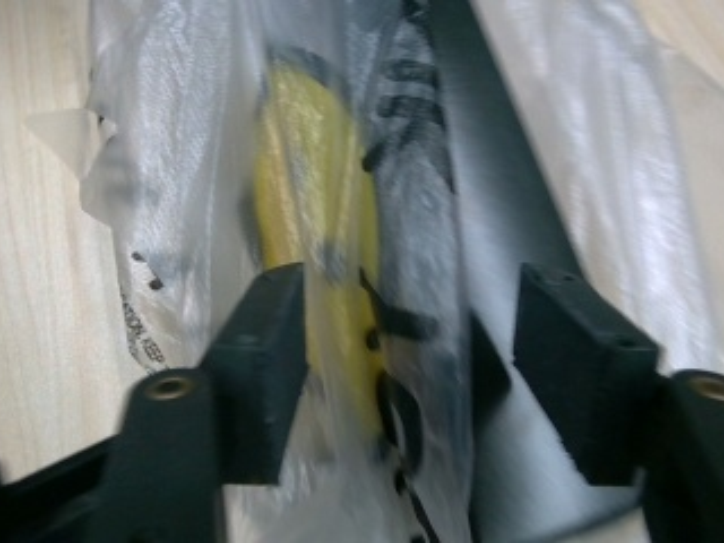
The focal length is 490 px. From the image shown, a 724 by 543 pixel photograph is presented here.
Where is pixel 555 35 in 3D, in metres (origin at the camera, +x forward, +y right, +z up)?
(0.220, 0.088, 0.107)

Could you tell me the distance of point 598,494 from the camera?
9.5 centimetres

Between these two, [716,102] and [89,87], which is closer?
[89,87]

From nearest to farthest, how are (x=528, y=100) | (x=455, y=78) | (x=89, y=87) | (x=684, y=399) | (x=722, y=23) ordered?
1. (x=684, y=399)
2. (x=455, y=78)
3. (x=89, y=87)
4. (x=528, y=100)
5. (x=722, y=23)

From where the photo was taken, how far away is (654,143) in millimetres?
206

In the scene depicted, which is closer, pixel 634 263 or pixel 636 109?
pixel 634 263

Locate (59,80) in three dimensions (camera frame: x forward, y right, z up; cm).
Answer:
(18.6, -11.4, 7.2)

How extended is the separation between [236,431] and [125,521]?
2.5cm

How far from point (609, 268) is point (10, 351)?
8.20 inches

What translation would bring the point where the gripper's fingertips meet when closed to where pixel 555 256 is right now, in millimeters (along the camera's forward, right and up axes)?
(6, 36, 10)

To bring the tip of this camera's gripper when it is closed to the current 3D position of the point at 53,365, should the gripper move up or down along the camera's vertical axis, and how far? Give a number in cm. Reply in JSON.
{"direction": "down", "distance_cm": 2.3}

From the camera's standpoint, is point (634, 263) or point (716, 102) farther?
point (716, 102)

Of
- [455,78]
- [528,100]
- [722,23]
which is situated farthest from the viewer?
[722,23]

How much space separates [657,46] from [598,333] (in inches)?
8.58

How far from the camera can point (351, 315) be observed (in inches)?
4.15

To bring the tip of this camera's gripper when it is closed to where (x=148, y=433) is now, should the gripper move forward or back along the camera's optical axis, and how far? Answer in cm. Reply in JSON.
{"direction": "back", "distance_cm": 5.6}

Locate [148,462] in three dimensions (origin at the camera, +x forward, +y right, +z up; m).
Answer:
(0.051, -0.022, -0.020)

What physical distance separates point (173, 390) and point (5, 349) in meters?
0.127

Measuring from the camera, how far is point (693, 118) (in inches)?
8.38

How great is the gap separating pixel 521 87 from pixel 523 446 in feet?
0.540

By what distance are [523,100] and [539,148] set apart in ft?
0.078

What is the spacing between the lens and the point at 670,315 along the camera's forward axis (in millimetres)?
182

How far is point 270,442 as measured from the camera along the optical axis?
70 mm

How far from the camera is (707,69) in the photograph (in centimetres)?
22.3

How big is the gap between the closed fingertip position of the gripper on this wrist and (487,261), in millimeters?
20

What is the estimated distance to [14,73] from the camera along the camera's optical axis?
0.185 metres

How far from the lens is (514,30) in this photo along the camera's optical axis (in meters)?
0.218
